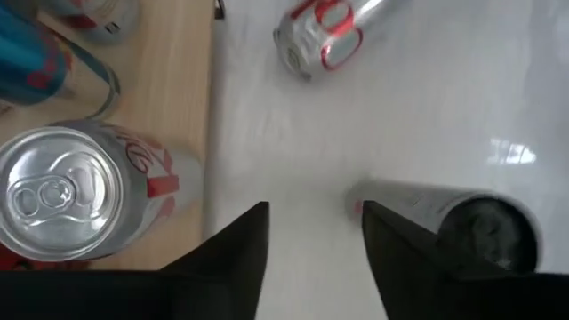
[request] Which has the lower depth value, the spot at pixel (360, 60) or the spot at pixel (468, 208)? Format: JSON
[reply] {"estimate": "spot at pixel (468, 208)"}
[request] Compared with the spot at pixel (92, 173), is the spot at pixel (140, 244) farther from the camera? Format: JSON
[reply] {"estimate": true}
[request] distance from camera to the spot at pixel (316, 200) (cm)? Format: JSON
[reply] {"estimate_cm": 29.6}
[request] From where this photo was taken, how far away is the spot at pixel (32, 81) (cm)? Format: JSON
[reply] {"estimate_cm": 15.3}
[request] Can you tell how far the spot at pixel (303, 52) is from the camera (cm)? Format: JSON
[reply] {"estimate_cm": 23.8}
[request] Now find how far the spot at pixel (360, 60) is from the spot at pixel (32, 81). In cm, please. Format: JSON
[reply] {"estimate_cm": 26.8}
